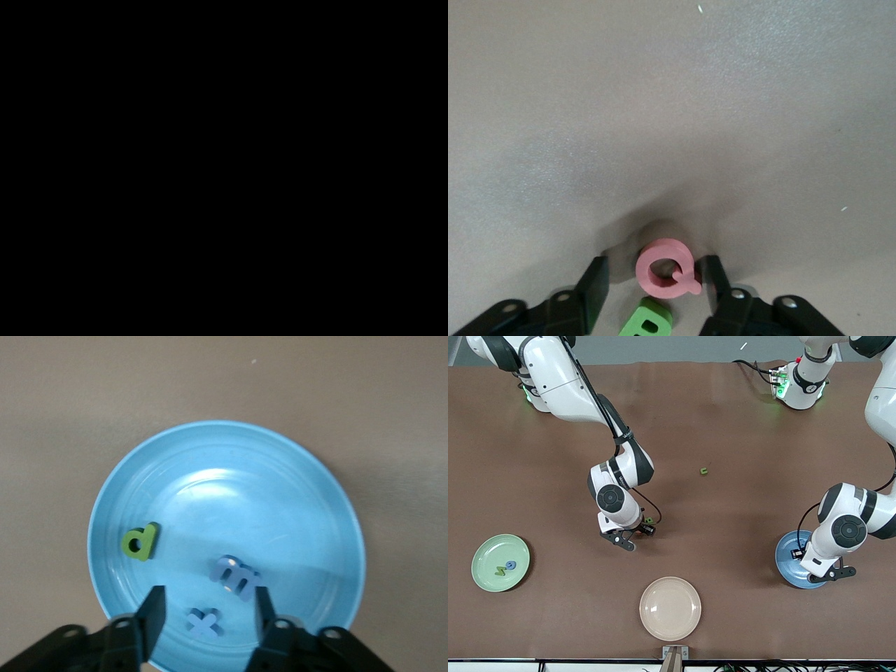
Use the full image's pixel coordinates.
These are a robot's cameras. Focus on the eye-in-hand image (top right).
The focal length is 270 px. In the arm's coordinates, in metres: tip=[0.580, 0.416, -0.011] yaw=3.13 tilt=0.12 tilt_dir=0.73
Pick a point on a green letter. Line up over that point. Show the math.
Green letter: at (645, 320)
Going straight down, the gripper lands at: (655, 267)
Error right in the picture ≈ -0.006 m
Error up in the picture ≈ -0.029 m
Picture right, in the arm's axes = (cos(yaw), sin(yaw)) = (cos(3.13), sin(3.13)) = (-1.000, 0.012)
Picture up, in the arm's axes = (-sin(yaw), cos(yaw)) = (-0.012, -1.000)
Move = error right × picture right + error up × picture up = -0.006 × (-1.000, 0.012) + (-0.029) × (-0.012, -1.000) = (0.006, 0.029) m
Goal = tip + move = (0.580, 0.416) + (0.006, 0.029) = (0.586, 0.445) m
Distance to move = √(0.006² + 0.029²) = 0.030 m
Lined up to begin with (within 0.02 m)? 0.030 ≥ 0.02, so no
